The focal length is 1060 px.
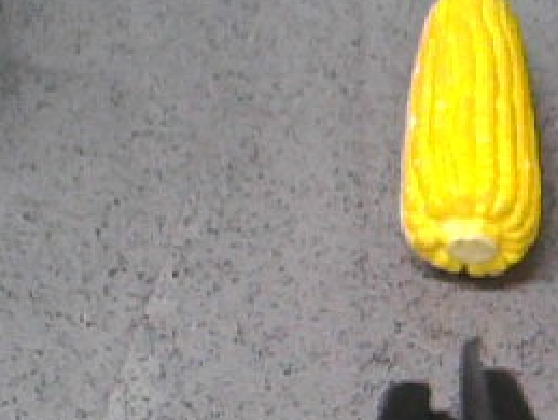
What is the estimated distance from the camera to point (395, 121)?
455 mm

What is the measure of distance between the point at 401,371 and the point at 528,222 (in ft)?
0.222

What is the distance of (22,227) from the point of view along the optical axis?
1.367ft

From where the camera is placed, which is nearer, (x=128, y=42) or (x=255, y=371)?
(x=255, y=371)

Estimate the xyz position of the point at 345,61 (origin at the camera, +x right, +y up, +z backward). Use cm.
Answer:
(3.0, 6.8, -48.7)

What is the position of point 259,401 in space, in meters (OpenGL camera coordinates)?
(-0.006, -0.062, -0.352)

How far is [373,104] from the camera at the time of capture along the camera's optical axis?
46.4 centimetres

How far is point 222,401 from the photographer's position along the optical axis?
35.3 cm

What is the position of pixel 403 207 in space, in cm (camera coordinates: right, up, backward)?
(4.4, 0.1, -37.6)

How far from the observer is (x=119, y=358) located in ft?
1.209

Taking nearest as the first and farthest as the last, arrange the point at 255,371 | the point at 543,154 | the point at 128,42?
the point at 255,371
the point at 543,154
the point at 128,42

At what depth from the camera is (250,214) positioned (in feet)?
1.365

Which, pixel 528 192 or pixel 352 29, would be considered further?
pixel 352 29

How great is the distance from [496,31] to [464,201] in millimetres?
103

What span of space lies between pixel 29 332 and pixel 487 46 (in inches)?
7.93

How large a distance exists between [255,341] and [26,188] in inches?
4.74

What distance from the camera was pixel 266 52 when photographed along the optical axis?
0.495 m

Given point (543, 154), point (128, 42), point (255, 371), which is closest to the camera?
point (255, 371)

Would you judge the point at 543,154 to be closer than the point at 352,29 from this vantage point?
Yes

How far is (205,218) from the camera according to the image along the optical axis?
415mm

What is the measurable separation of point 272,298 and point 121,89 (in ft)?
0.465

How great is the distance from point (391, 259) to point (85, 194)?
0.123m

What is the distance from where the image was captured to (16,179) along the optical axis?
1.431 ft
